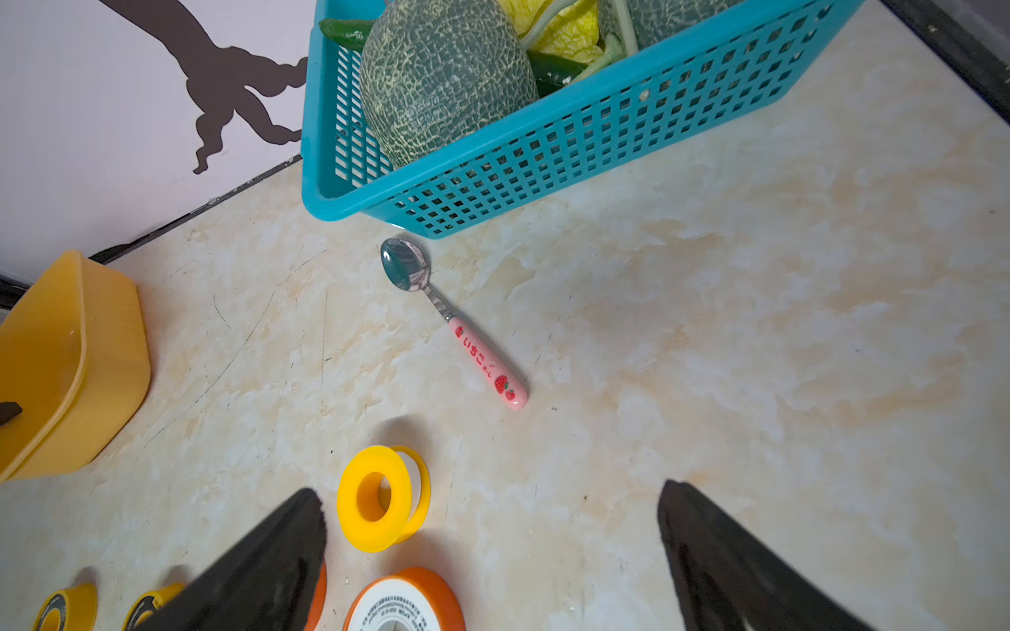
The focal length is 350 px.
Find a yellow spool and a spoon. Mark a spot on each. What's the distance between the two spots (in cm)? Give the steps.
Yellow spool: at (376, 527), depth ~ 22.4 cm
Spoon: at (405, 261), depth ~ 29.3 cm
Difference in the image plane ~ 16.5 cm
Depth difference = 29.3 - 22.4 = 6.9 cm
Straight-line distance = sqrt(difference in the image plane**2 + depth difference**2) = sqrt(16.5**2 + 6.9**2) = 17.9 cm
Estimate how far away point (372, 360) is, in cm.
30.0
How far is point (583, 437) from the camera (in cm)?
22.0
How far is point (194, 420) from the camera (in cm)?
35.9
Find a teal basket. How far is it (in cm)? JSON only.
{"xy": [727, 67], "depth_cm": 19.0}
